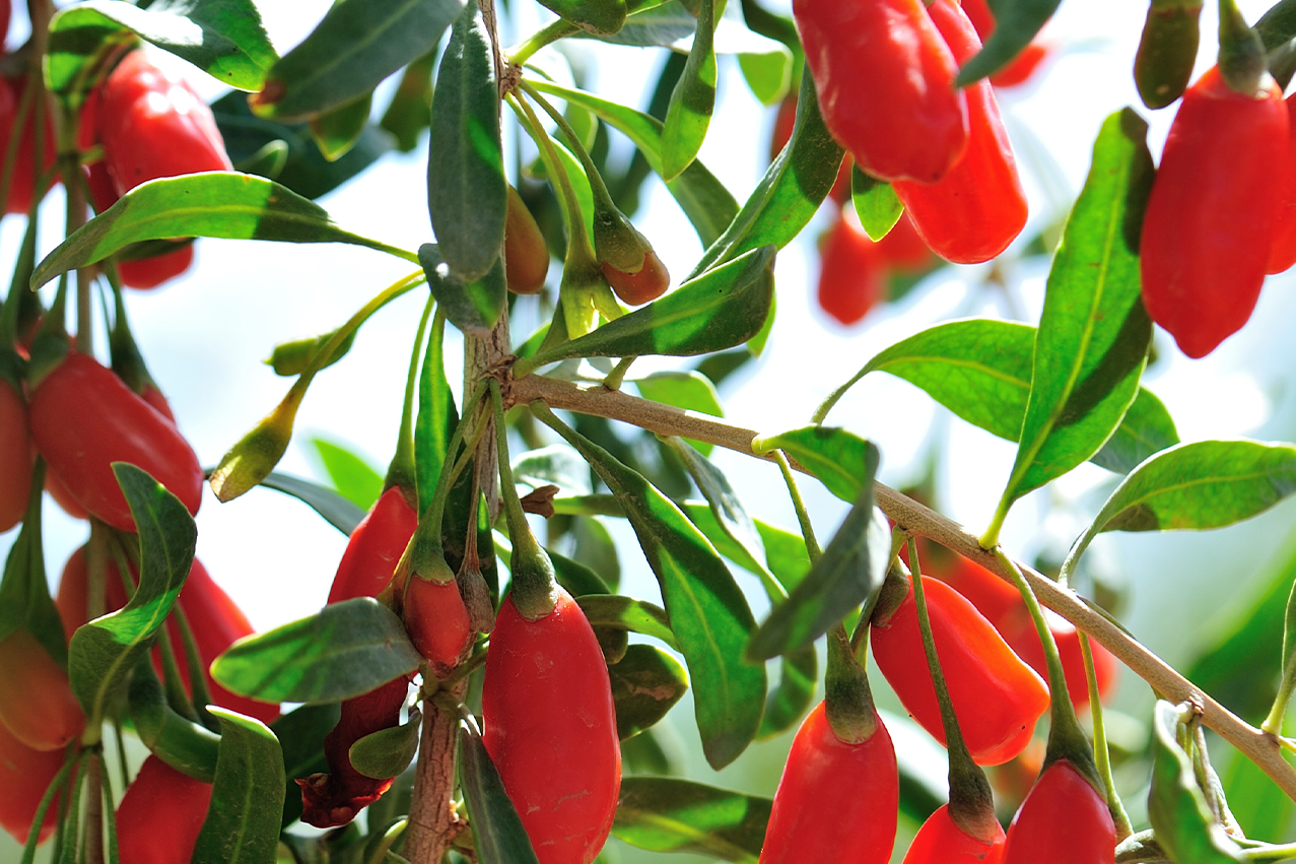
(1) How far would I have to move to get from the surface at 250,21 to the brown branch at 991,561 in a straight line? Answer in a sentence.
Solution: As the crow flies, the surface at 250,21 to the brown branch at 991,561 is 6.4 cm.
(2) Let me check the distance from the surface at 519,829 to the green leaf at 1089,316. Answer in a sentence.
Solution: The actual distance between the surface at 519,829 and the green leaf at 1089,316 is close to 4.9 cm.
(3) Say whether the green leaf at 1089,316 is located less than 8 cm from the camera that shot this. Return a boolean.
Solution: False
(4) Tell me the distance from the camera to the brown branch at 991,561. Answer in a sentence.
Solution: The estimated depth of the brown branch at 991,561 from the camera is 15.3 cm.
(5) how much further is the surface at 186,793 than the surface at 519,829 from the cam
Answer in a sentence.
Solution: From the camera, the surface at 186,793 is more distant than the surface at 519,829 by 2.6 cm.
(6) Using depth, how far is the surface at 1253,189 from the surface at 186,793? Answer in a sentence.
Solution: The distance of the surface at 1253,189 from the surface at 186,793 is about 8.8 cm.
